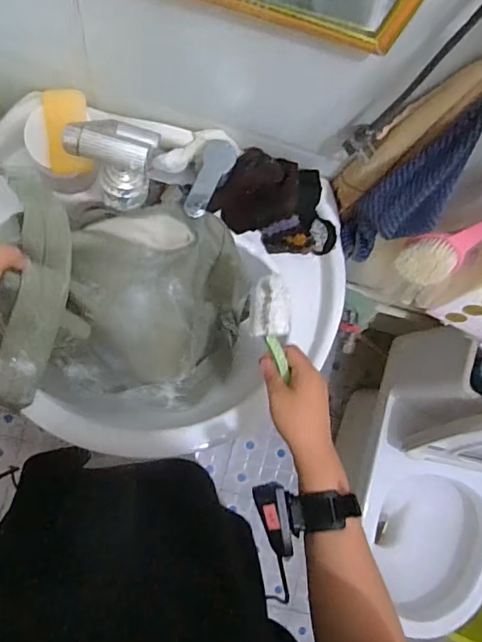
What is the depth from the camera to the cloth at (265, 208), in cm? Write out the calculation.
Edges: (213, 194), (336, 239)
Physical size across the line of sight: about 17.4 cm
Apparent size = sqrt((336 - 213)^2 + (239 - 194)^2) = 131 px
Focal length: about 480 px
Distance from the camera = focal length * physical size / apparent size = 480 * 17.4 / 131 = 63.8 cm
